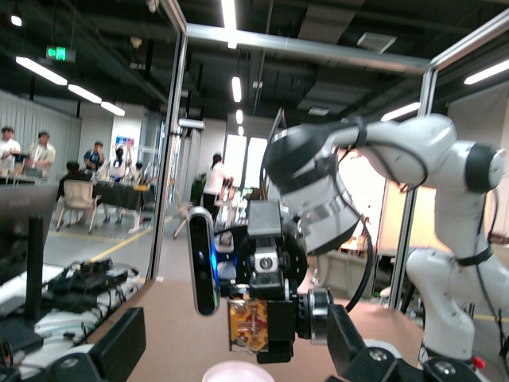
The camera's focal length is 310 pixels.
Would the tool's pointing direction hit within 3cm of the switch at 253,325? no
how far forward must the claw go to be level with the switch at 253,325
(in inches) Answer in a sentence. Along where the gripper points, the separation between its tips and the switch at 253,325 is 2.5in.
